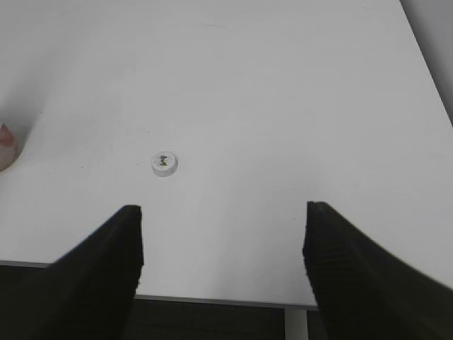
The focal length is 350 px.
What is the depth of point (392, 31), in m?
0.547
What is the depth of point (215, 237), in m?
0.361
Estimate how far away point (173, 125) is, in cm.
45.1
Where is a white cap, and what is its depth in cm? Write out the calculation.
Pixel: (164, 163)
Endpoints: (151, 164), (177, 164)
Size in the image = 177 - 151 = 26 px
True size ≈ 3.0 cm
Depth = focal length × true size / size in the image = 350 × 3.0 / 26 = 40.4 cm
